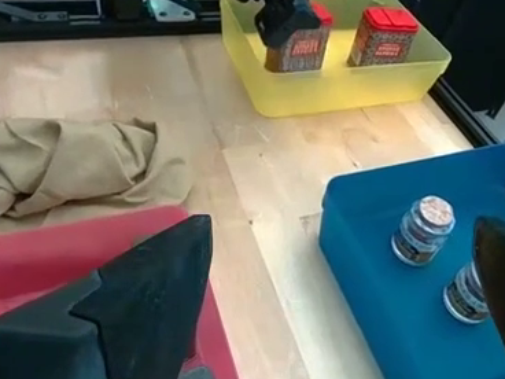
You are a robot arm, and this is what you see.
the blue tray located at (442, 357) side-to-side offset from the jaws (inches; count left as positive): -4
L/R of the silver-lidded tin located at (424, 230) w.r.t. gripper: right
vertical error from the tool axis to the silver-lidded tin located at (424, 230), wrist view (inches; count up as positive): -5
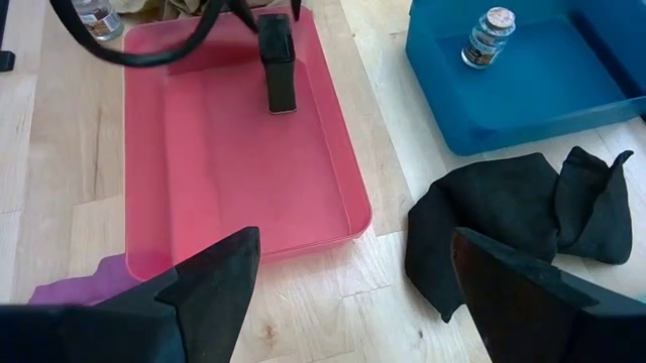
the black cloth located at (548, 212) side-to-side offset from the jaws (inches; count left as positive): -7
L/R of the purple cloth located at (88, 290) w.r.t. gripper: left
vertical error from the tool axis to the purple cloth located at (88, 290), wrist view (inches; positive means up): -5
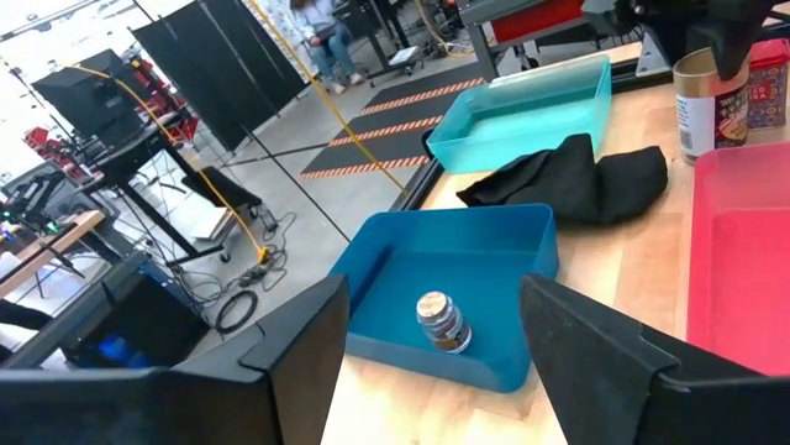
the blue tray located at (462, 252) side-to-side offset from the jaws (inches; count left as positive): -3
